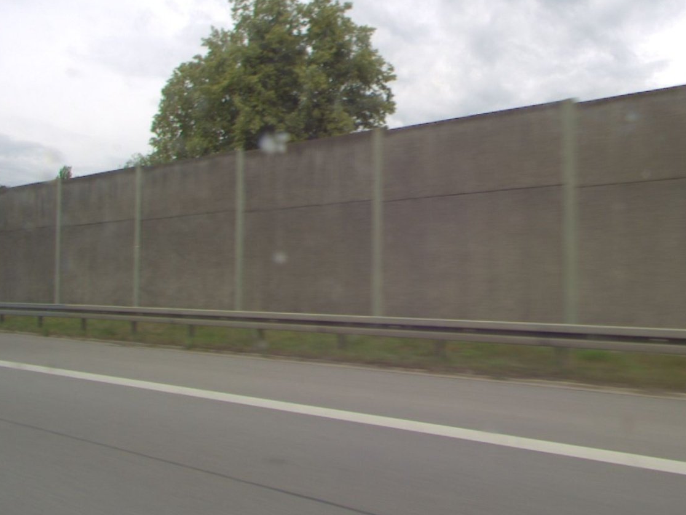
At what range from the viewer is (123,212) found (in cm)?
1783

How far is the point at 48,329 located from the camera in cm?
1605

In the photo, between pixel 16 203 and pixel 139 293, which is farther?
pixel 16 203

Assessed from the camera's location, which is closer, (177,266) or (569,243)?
(569,243)

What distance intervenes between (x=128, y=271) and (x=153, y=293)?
129cm

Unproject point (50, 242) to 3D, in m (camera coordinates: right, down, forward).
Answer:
(-9.00, -0.44, 20.14)

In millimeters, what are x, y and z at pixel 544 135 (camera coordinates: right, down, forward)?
(3507, -2032, 10140)

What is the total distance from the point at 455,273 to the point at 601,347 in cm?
393

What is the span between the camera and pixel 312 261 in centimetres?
1331

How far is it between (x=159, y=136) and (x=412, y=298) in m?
32.9

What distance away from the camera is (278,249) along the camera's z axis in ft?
45.8

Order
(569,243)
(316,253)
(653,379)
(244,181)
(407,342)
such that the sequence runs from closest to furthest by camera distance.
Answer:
(653,379) < (569,243) < (407,342) < (316,253) < (244,181)

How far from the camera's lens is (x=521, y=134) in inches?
409

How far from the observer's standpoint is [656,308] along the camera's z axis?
888 cm

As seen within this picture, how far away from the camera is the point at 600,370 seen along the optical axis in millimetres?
8068

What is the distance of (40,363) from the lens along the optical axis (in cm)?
1054

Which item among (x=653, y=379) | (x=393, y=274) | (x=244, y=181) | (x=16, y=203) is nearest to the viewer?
(x=653, y=379)

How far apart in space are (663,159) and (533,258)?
258 centimetres

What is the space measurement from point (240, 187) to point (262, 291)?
2483 millimetres

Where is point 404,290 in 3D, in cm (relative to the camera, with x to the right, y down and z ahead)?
(123, 62, 1182)

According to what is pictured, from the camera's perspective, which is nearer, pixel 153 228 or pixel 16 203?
pixel 153 228

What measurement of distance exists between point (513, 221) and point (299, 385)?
4845mm

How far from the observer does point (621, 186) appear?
931 centimetres
